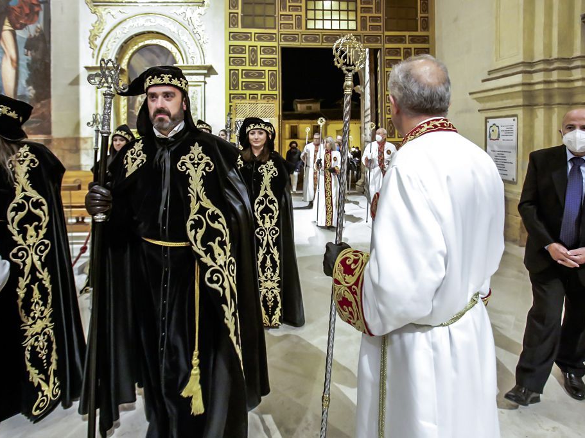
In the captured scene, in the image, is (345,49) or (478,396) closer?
(478,396)

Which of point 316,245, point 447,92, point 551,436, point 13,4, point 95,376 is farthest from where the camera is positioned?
point 13,4

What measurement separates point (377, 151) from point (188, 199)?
842 cm

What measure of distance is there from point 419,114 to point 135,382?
203 cm

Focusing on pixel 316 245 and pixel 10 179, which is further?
pixel 316 245

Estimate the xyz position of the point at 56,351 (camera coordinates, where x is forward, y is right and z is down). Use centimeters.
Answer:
(300, -149, 84)

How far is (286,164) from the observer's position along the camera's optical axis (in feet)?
15.5

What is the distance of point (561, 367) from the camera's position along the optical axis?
3.35m

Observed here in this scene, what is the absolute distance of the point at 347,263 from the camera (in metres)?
1.74

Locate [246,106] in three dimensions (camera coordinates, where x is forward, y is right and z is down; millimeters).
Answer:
(13094, -1268, -3080)

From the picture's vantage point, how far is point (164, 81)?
7.75 feet

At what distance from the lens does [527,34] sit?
7.35 meters

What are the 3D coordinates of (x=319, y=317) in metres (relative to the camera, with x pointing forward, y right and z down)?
(4.85, 0.27, 1.00)

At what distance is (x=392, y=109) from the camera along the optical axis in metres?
1.72

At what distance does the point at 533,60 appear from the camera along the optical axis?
289 inches

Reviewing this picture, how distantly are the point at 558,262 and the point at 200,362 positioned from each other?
228cm

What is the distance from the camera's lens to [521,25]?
7.34 m

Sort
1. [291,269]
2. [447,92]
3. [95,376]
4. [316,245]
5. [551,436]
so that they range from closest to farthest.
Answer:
1. [447,92]
2. [95,376]
3. [551,436]
4. [291,269]
5. [316,245]

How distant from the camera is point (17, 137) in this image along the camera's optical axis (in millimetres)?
2882

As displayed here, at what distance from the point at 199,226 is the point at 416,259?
1.22 meters

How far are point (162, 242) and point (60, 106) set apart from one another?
11.2 metres

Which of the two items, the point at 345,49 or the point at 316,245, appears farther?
the point at 316,245

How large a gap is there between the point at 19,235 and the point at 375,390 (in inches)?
89.4
